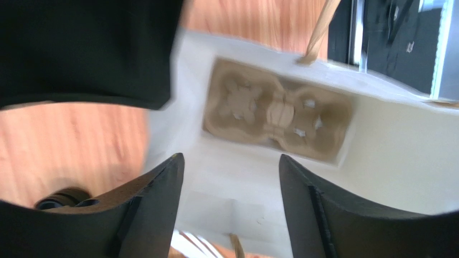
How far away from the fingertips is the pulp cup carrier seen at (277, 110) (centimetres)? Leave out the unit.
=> 24.2
